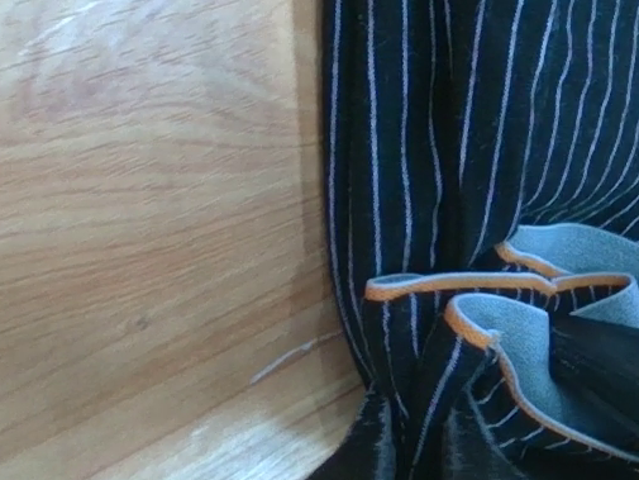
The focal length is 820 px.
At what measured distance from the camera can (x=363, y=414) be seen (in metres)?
0.126

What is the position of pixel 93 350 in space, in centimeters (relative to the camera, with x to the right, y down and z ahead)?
(-3.2, 1.6, 12.2)

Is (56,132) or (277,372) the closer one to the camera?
(56,132)

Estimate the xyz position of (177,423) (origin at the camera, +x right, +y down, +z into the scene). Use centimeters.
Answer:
(-2.2, 3.0, 13.4)

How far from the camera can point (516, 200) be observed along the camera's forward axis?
0.476ft

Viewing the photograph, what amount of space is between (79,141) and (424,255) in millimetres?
59

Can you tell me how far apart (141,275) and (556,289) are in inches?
2.97

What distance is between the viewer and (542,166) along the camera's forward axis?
149 mm

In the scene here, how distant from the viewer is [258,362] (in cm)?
13.9

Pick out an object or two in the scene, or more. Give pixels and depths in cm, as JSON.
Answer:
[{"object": "waistband", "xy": [594, 264], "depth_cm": 15.4}, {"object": "underwear", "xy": [535, 44], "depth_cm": 14.0}]

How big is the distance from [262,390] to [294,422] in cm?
1.1

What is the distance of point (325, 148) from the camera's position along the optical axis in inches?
5.24

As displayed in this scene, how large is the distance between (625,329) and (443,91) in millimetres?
59

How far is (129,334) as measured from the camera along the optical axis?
0.124 m

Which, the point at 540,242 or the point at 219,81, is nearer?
the point at 219,81

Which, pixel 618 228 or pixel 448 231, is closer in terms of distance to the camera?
pixel 448 231

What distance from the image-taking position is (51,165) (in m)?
0.111

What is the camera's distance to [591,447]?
0.150 metres
